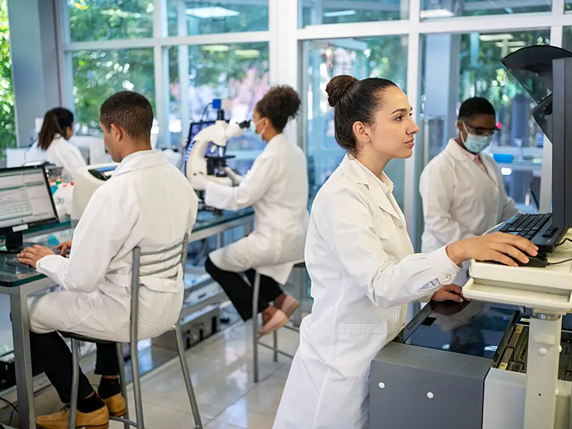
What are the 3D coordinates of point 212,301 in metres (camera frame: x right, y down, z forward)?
(-0.41, 0.49, 3.55)

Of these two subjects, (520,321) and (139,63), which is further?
(139,63)

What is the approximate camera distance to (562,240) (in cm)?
121

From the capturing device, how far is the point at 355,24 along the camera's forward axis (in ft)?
11.6

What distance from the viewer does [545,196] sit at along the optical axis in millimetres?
3158

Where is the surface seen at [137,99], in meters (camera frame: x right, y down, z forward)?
(-0.52, -0.40, 2.21)

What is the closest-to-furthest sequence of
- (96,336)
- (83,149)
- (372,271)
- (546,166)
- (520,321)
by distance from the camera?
1. (372,271)
2. (520,321)
3. (96,336)
4. (546,166)
5. (83,149)

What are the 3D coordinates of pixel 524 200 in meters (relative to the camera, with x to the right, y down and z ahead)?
(1.35, -0.08, 3.55)

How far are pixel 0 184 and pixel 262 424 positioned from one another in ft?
4.68

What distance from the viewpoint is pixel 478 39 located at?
3597 mm

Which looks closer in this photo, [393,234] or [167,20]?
[393,234]

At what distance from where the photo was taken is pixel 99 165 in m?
2.87

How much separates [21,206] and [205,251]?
222 cm

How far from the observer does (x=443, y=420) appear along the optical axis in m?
1.33

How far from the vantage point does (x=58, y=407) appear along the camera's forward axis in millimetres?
2625

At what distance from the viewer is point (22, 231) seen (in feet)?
8.26

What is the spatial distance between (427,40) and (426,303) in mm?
2061

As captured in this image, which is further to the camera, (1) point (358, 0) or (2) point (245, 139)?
(2) point (245, 139)

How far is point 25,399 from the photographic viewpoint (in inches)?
85.8

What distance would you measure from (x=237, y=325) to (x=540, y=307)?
2.91m

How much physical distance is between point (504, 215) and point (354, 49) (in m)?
1.33

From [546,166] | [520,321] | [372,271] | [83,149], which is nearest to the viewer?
[372,271]

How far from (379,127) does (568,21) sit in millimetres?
2043
